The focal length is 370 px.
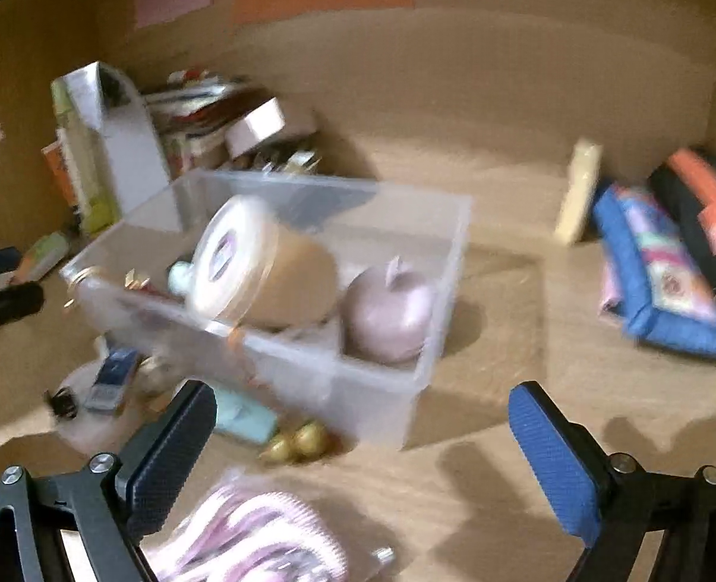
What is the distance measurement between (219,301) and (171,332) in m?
0.048

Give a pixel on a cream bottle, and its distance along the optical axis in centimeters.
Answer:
[580,200], 28.2 centimeters

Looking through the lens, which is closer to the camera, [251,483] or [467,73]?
[251,483]

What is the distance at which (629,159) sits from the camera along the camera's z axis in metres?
0.278

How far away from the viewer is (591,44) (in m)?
0.228

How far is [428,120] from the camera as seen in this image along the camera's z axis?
34.2 cm

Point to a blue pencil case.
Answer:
(664,277)

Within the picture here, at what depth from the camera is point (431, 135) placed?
351mm

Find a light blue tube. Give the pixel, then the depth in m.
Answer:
[248,417], 0.192 m

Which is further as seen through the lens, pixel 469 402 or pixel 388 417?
pixel 469 402

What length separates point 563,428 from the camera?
3.10 inches

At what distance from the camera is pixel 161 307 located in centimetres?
17.4

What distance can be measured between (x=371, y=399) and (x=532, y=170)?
30.2cm

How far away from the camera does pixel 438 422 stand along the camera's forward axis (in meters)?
0.198

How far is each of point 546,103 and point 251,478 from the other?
1.262 feet

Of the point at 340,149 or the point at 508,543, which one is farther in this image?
the point at 340,149

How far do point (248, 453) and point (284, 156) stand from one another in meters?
0.285

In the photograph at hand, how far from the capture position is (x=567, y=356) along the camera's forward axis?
22.3 centimetres

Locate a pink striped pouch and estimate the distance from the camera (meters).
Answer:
(254, 556), 0.125 meters

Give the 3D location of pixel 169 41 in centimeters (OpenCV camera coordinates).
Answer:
(-24.9, -32.8, 35.4)

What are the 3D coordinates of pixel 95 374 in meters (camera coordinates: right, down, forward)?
(-0.174, 0.056, 0.194)
